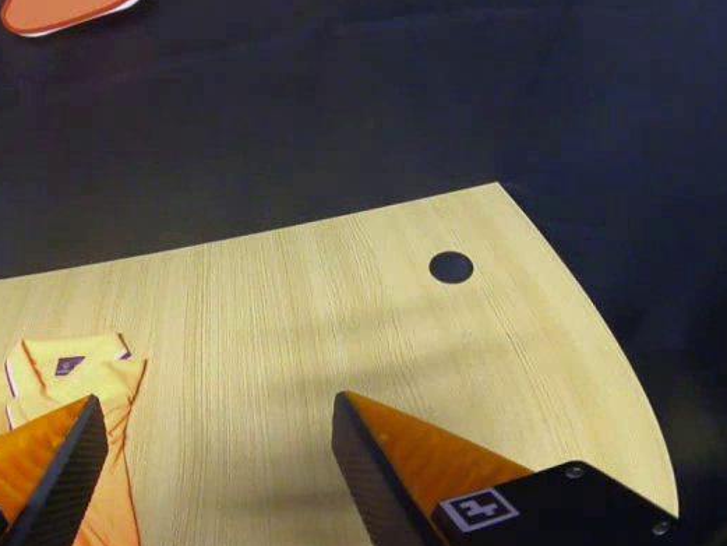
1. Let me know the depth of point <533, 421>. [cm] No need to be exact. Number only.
39
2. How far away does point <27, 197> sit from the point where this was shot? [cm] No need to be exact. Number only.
44
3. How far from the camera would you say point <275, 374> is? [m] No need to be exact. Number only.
0.45
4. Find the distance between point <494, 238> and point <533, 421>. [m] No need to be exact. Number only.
0.27
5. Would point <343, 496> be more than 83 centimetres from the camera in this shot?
no
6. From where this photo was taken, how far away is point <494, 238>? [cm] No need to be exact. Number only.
57
